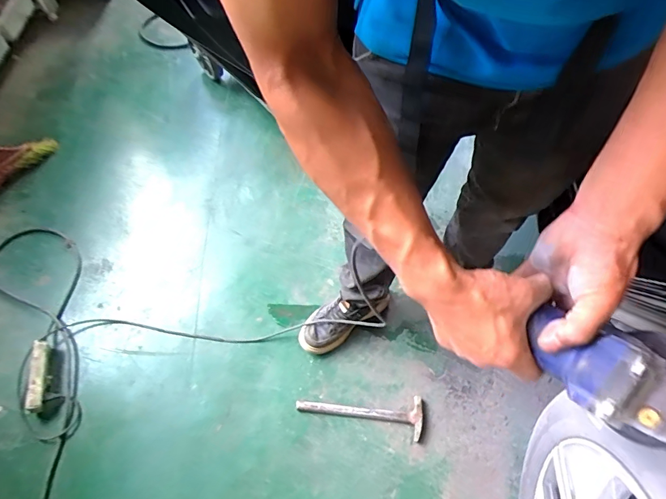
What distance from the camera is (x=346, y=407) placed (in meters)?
1.004

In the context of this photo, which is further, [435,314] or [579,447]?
[579,447]

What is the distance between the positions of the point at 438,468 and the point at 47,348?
0.969 metres

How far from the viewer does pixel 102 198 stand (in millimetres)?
1233

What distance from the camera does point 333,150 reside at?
0.324 metres

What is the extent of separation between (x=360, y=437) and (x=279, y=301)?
40.6cm

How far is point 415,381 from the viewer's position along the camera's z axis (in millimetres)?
1037

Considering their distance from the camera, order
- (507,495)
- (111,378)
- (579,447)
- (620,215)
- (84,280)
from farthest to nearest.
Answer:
(84,280) > (111,378) > (507,495) > (579,447) > (620,215)

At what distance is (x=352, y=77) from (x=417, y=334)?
86.8 centimetres

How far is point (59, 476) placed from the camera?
3.017 feet

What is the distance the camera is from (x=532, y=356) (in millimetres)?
362

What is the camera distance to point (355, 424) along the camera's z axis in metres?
0.995

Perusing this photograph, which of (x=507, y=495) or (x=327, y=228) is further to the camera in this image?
(x=327, y=228)

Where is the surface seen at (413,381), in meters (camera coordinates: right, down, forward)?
(0.198, 0.327, 1.037)

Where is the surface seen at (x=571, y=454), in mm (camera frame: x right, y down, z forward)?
(383, 329, 673)

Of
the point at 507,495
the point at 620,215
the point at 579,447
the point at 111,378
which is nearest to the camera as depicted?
the point at 620,215

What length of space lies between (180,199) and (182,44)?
83.5 centimetres

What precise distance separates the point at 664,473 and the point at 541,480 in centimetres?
35.5

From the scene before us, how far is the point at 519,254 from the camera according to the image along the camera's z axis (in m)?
1.170

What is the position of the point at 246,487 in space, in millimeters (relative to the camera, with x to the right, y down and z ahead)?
(-193, 529, 929)

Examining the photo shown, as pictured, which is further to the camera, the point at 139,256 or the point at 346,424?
the point at 139,256

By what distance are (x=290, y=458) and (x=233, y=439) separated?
142 millimetres

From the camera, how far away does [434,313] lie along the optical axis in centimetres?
37.2
